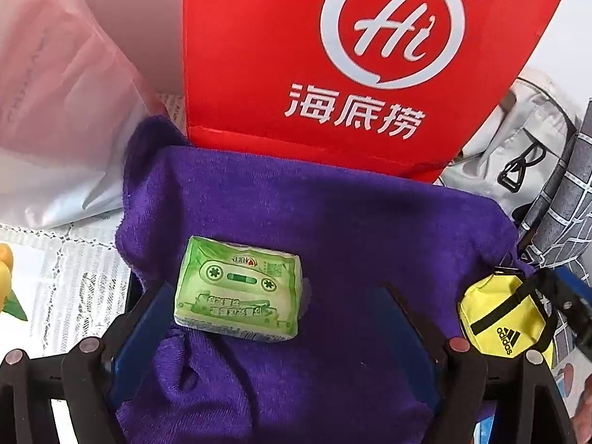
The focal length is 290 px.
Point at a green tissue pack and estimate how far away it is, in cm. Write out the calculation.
Position in the image: (238, 292)
Endpoints: (177, 279), (304, 303)
Span in pixels = √((304 - 177)² + (303 - 279)²) = 129 px
Actual span ≈ 7.8 cm
Depth = focal length · actual span / span in pixels = 290 · 7.8 / 129 = 17.5 cm
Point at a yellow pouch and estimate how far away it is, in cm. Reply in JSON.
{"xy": [503, 319], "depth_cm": 18.4}
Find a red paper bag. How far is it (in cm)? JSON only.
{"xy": [350, 17], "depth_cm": 12.5}
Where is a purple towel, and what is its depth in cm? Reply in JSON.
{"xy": [327, 218], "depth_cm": 23.0}
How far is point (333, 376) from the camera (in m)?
0.172
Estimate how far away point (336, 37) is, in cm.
13.6
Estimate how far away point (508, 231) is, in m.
0.227
